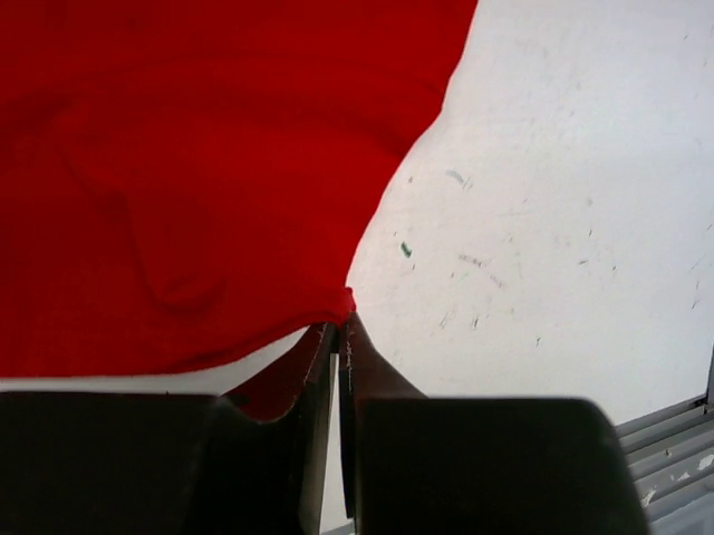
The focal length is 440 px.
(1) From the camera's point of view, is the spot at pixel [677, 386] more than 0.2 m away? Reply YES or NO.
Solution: YES.
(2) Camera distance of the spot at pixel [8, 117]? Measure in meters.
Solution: 0.150 m.
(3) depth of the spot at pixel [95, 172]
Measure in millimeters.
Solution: 160 mm.
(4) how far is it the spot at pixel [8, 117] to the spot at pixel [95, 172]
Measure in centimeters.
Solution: 3.1 cm.
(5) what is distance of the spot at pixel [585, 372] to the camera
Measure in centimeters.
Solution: 29.2 cm.
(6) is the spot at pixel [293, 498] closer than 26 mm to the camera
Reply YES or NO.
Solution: NO.
